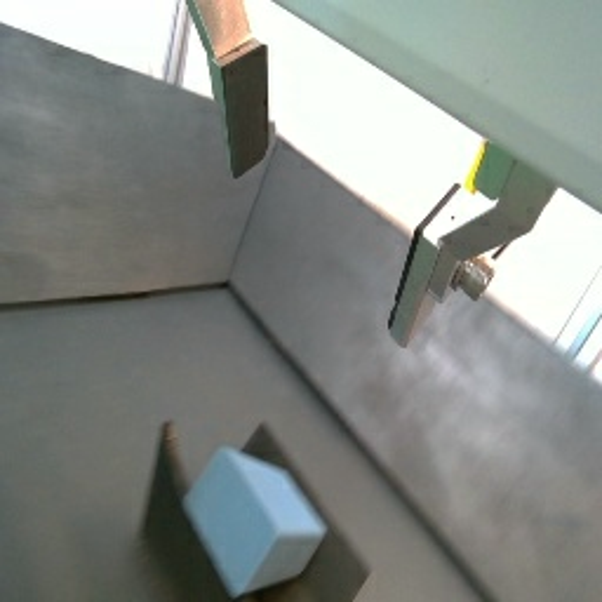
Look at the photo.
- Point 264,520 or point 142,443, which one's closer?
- point 264,520
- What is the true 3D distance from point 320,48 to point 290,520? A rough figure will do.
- 66 cm
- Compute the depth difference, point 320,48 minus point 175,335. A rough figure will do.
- 28 cm
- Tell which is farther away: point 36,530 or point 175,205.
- point 175,205
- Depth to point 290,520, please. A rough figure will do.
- 21 cm
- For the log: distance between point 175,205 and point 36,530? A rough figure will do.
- 31 cm
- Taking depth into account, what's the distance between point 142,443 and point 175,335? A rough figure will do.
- 13 cm
